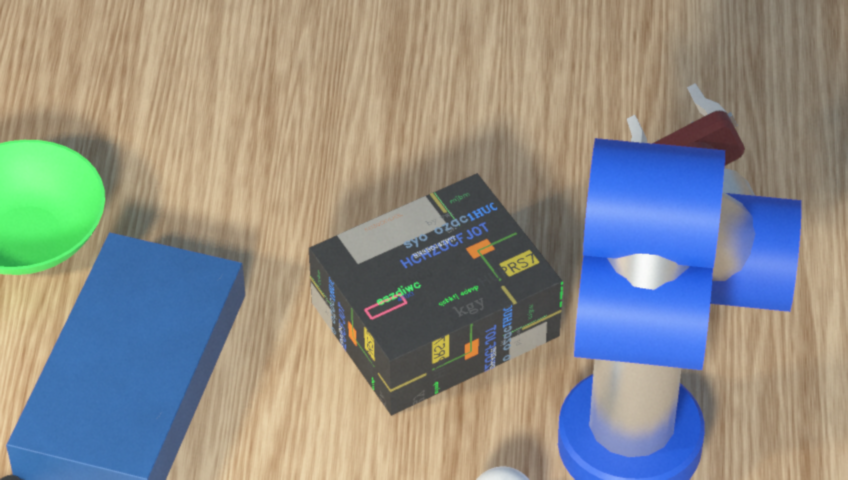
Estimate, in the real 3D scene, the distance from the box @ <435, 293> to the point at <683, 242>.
They're about 1.0 feet apart.
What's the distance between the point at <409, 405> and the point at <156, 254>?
Roughly 0.9 feet.
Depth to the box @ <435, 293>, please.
Close to 7.3 feet.
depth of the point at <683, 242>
Depth: 6.5 feet.
